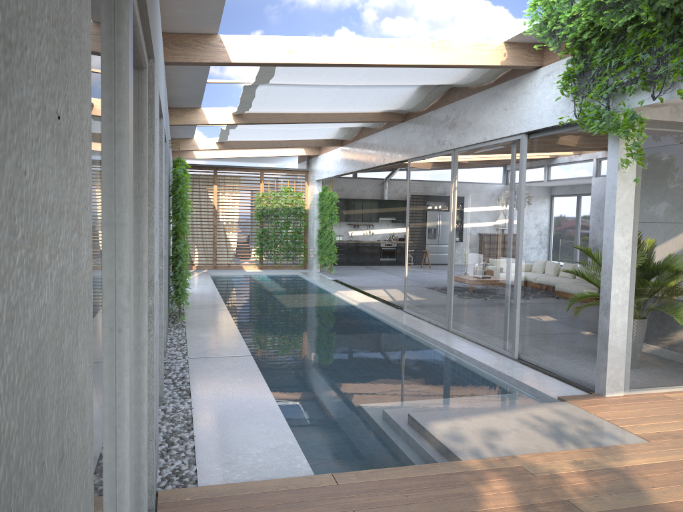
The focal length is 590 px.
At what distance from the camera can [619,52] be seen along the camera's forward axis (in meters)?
5.27

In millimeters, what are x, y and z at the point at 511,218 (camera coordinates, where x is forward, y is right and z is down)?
(7308, 2097, -466)

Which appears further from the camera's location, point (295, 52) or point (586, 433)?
point (295, 52)

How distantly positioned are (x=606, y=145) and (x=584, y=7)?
1348 mm

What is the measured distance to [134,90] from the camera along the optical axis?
2681 mm

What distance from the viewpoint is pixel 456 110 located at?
8.71m

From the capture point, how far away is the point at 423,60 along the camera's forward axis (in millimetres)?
6305

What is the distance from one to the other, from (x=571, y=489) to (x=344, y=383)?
290 centimetres

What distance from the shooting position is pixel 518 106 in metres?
7.13

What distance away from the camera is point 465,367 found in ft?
23.0

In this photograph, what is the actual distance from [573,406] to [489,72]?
13.9ft

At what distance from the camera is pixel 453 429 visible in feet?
15.5

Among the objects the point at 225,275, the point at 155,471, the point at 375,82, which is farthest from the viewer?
the point at 225,275

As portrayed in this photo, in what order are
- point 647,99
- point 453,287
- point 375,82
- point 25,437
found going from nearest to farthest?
point 25,437, point 647,99, point 375,82, point 453,287

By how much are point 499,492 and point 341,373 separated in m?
3.17

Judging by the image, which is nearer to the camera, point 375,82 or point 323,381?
point 323,381

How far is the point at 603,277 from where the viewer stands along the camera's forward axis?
5706 millimetres

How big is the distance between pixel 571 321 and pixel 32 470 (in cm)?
645

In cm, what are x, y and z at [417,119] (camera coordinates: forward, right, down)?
(1014, 130, -234)

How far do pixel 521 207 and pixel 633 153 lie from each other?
76.8 inches

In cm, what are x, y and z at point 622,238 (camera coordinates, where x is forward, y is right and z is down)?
(560, 266, -17)

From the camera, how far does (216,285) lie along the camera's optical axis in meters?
14.5

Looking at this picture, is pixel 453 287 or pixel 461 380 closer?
pixel 461 380
